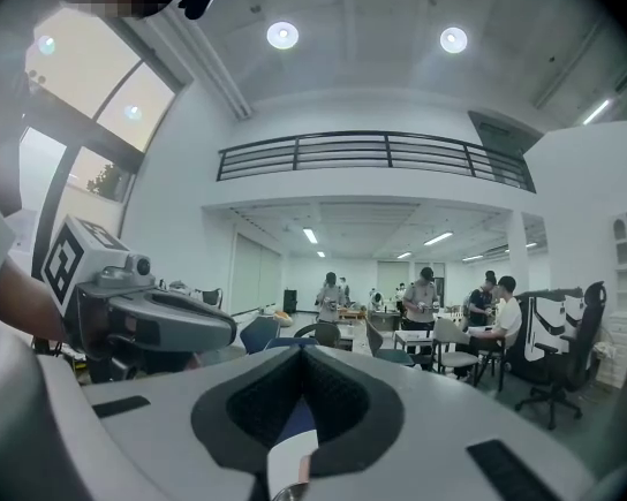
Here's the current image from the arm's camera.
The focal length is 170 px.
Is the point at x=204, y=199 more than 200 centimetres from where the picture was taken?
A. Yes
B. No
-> A
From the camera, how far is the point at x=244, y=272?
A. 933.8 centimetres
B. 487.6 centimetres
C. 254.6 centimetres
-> B
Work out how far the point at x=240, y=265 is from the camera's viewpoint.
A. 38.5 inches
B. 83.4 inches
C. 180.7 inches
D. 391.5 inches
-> C
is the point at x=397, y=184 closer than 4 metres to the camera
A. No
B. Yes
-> B
